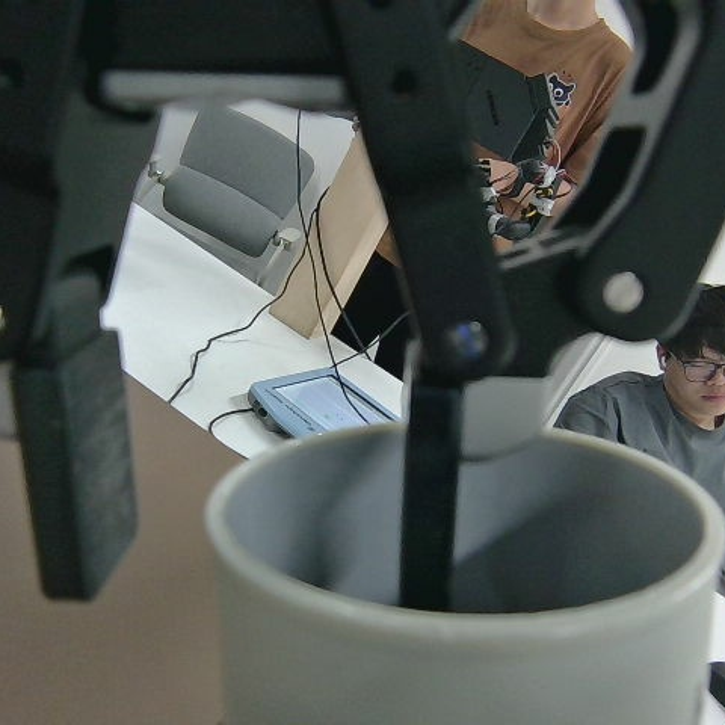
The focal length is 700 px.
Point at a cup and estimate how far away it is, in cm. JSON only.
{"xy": [354, 650], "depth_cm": 8.7}
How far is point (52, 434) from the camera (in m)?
0.103
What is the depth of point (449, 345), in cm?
9.1
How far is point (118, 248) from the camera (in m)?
0.103
